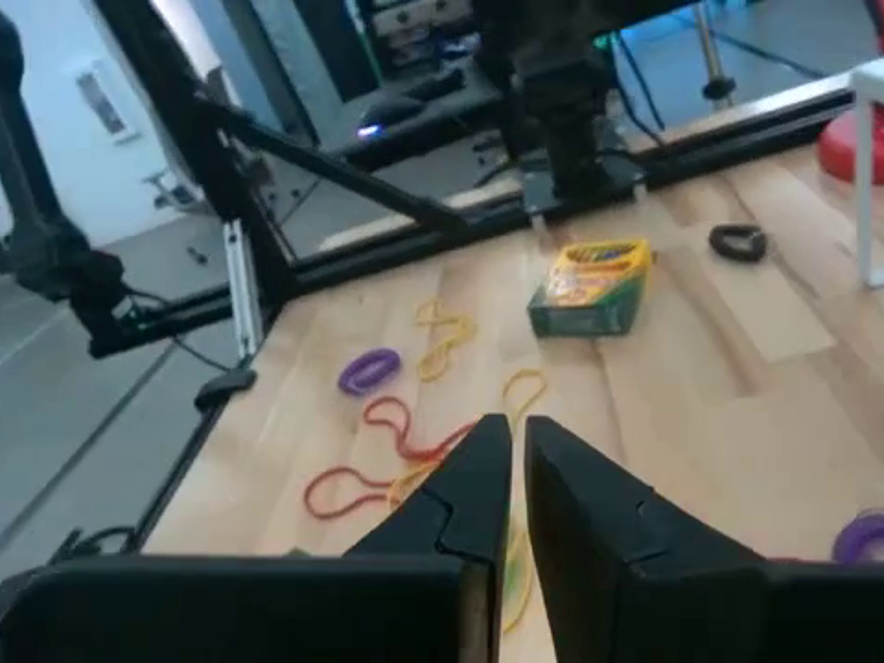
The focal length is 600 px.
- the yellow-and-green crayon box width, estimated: 7.7 cm
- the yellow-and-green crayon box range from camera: 42.7 cm
